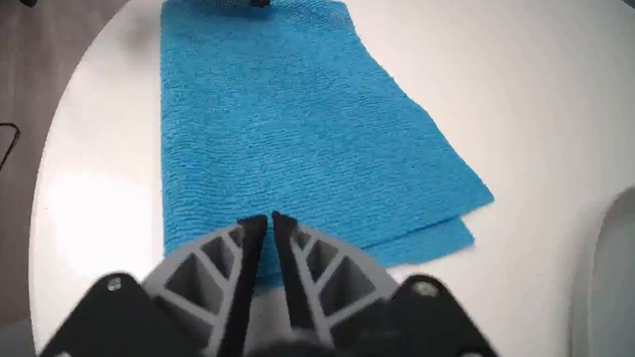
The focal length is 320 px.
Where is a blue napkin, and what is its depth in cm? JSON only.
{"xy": [283, 116], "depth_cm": 17.9}
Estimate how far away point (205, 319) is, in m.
0.065
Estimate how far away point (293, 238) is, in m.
0.096
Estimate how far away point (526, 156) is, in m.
0.168
